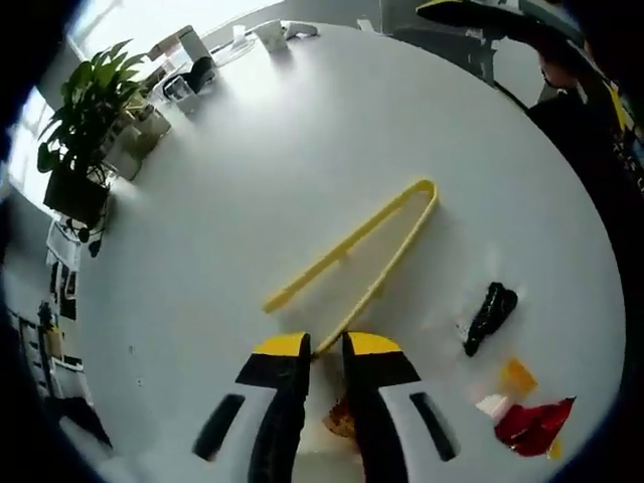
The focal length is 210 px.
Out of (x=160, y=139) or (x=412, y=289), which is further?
(x=160, y=139)

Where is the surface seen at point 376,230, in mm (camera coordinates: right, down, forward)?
(33, -5, 141)

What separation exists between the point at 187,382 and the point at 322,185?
0.219m

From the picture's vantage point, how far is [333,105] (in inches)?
7.98

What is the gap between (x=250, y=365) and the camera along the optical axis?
7.6 cm

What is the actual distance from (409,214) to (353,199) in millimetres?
42

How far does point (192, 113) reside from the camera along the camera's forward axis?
31.4 cm

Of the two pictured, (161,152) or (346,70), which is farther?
(161,152)

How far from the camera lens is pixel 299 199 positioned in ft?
0.539

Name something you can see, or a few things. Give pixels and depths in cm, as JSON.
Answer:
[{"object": "desk", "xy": [252, 151], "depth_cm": 20.3}]

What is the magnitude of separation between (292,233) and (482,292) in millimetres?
142

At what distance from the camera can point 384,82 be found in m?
0.205

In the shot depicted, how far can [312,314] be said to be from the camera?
0.131 m

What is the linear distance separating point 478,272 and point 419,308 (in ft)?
0.161

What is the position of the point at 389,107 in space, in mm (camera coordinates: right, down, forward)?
(64, -138, 184)

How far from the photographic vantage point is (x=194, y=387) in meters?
0.125

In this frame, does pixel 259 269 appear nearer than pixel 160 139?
Yes

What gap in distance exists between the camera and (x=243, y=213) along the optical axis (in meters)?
0.173
